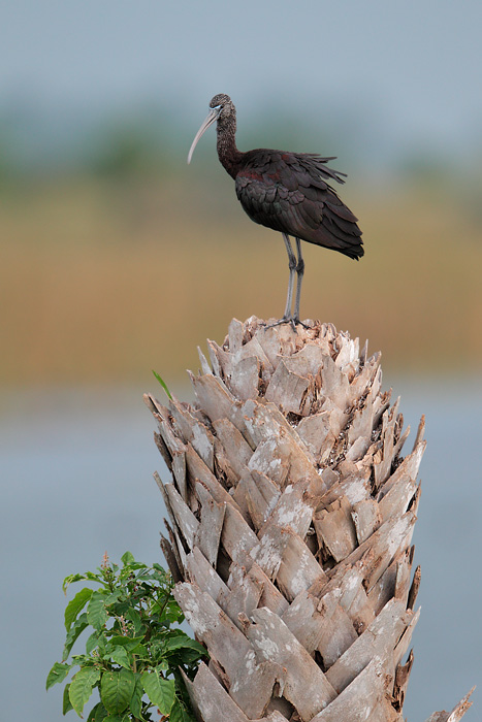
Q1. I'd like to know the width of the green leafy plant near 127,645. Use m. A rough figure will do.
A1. 0.3 m

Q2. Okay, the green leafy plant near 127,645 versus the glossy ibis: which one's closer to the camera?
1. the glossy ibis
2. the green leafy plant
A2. 2. the green leafy plant

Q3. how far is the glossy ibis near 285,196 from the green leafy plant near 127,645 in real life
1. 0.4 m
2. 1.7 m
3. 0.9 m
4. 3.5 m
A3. 3. 0.9 m

